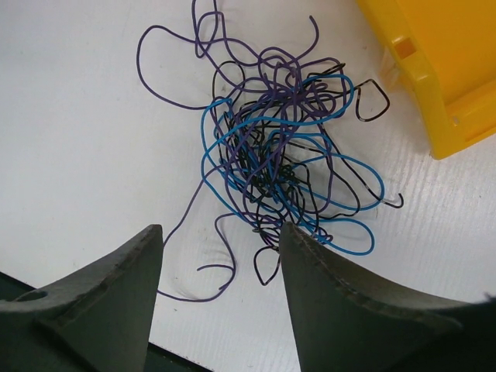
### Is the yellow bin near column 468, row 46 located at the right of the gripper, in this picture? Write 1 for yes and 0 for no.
1

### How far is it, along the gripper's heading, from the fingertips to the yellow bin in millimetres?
112

